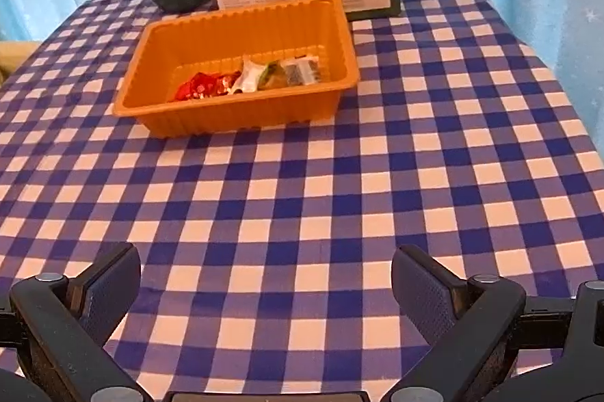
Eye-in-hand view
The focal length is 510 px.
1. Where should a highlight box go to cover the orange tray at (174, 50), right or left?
left
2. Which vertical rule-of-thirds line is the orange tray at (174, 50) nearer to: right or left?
left
